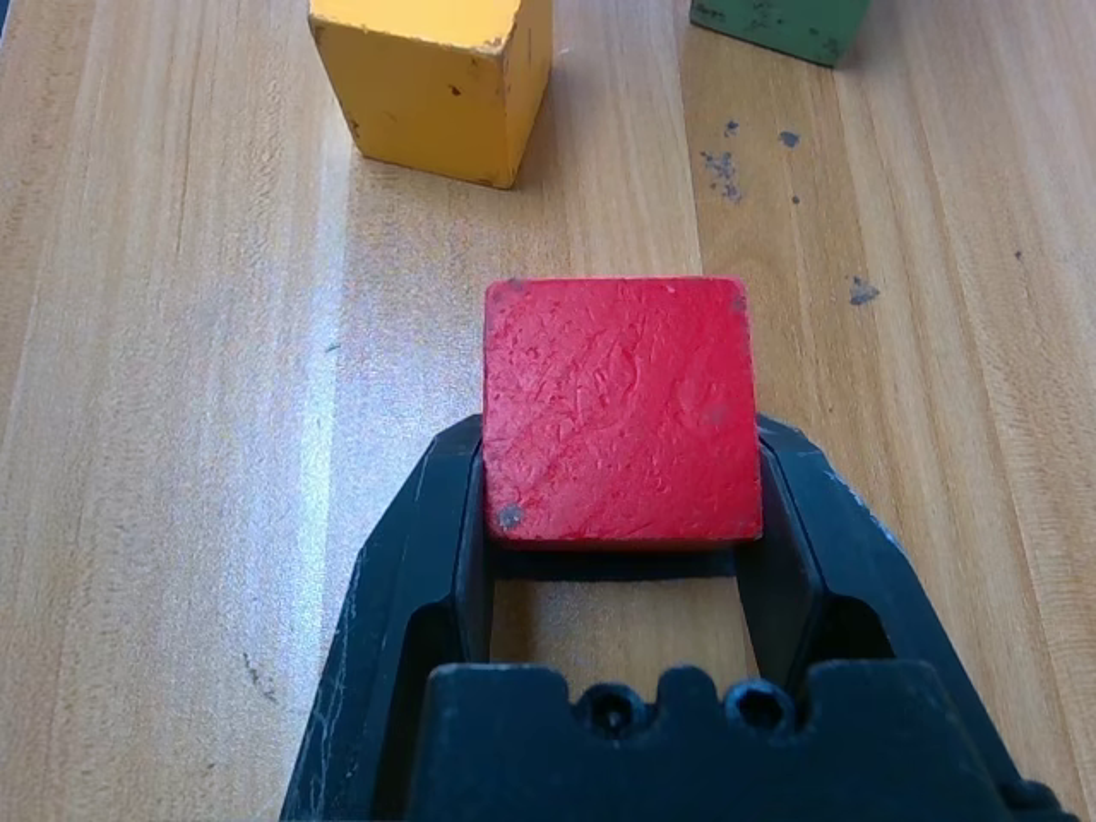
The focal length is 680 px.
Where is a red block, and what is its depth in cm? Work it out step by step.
Pixel: (620, 411)
Edges: (483, 416), (755, 412)
Span in the image = sqrt((755 - 483)^2 + (416 - 412)^2) = 272 px
Actual span: about 4.2 cm
Depth = focal length * actual span / span in the image = 680 * 4.2 / 272 = 10.5 cm
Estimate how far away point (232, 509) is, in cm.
13.7
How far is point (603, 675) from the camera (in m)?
0.127
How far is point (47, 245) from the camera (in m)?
0.155
